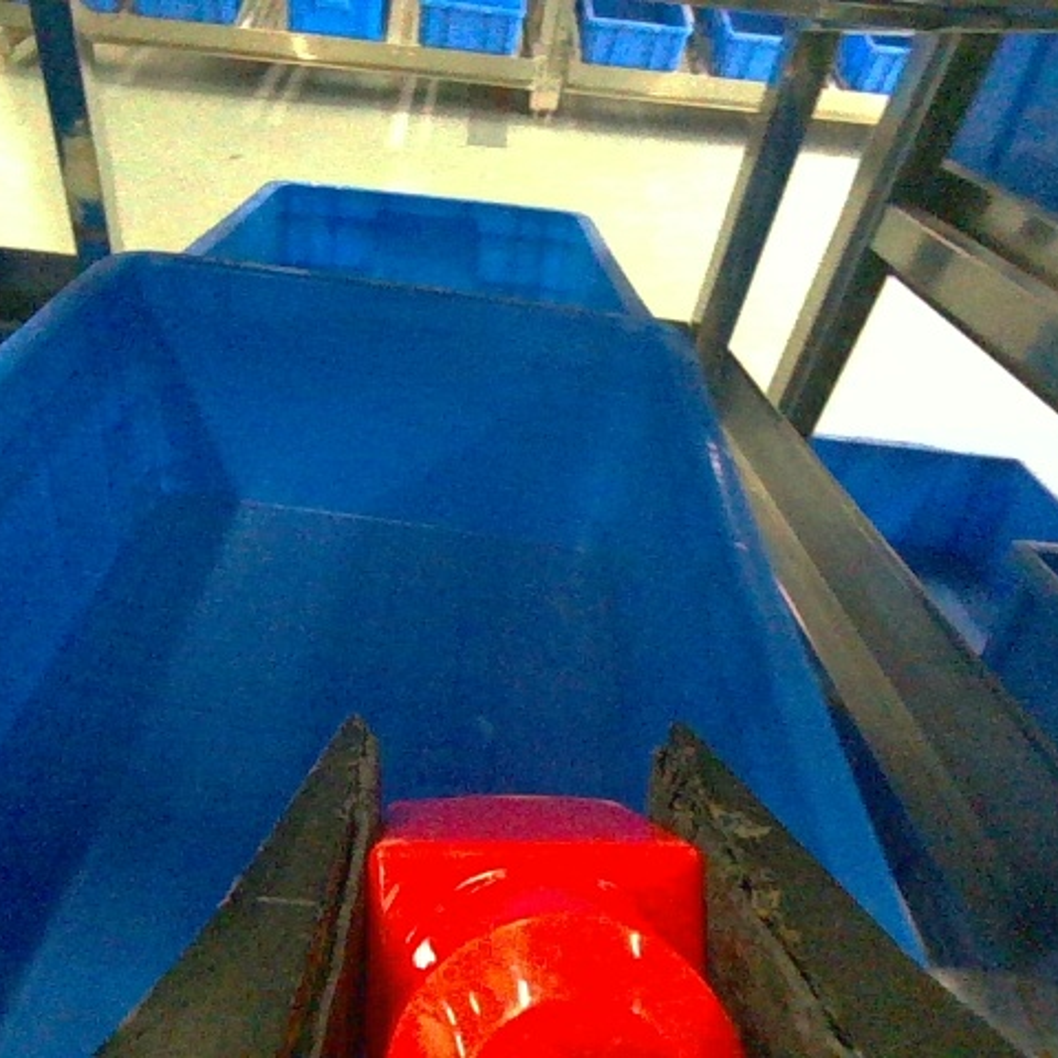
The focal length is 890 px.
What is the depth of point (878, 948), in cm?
6.7
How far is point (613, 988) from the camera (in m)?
0.065
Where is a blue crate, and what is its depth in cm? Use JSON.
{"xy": [265, 664], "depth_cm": 49.2}
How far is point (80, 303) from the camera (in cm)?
45.5
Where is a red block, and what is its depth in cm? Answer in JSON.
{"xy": [538, 937], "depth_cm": 6.8}
